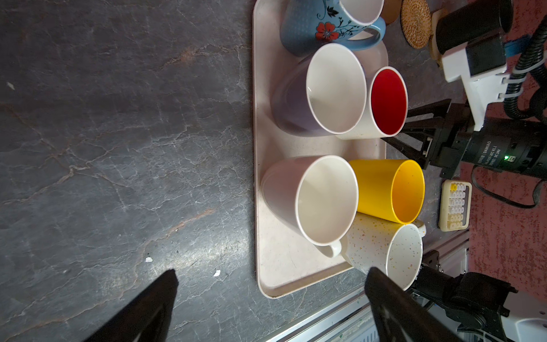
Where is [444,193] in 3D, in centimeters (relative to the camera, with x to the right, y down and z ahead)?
(44.9, 5.8, 49.7)

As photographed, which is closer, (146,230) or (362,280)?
(146,230)

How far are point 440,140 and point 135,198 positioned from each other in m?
0.368

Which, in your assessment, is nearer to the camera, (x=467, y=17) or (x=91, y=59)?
(x=91, y=59)

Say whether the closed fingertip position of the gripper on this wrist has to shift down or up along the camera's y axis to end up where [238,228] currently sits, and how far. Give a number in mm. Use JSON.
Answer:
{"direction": "down", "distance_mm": 22}

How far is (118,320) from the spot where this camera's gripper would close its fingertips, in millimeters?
60

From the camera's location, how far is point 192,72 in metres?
0.218

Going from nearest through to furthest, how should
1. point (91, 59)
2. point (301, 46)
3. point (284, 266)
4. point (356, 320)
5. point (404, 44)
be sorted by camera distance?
point (91, 59) < point (301, 46) < point (284, 266) < point (356, 320) < point (404, 44)

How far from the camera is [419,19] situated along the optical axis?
1.355 ft

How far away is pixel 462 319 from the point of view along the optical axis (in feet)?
1.144

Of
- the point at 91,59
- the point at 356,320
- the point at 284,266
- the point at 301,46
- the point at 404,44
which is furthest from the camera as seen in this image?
the point at 404,44

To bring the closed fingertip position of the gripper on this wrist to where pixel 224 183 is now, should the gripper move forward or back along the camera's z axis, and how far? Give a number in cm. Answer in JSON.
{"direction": "forward", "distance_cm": 14.7}

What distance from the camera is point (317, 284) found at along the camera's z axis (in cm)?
32.4

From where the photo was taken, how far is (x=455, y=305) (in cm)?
35.3

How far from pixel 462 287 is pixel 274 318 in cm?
35.9

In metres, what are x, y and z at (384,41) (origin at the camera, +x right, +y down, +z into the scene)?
(0.219, -0.233, 0.372)

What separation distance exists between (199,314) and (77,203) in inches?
6.89

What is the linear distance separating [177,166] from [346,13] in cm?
22.3

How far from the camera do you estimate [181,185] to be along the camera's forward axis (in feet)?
0.719

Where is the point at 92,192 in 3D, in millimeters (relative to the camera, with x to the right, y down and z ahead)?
(-171, 20, 184)

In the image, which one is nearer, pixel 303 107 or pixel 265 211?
pixel 303 107

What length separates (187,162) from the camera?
0.221 metres

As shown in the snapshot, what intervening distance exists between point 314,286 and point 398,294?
0.283 meters

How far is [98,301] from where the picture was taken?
0.623ft

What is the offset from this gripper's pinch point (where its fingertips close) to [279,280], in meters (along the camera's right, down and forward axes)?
(0.012, 0.102, 0.188)

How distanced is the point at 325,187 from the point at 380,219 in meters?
0.116

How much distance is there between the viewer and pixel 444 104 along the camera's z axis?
0.274m
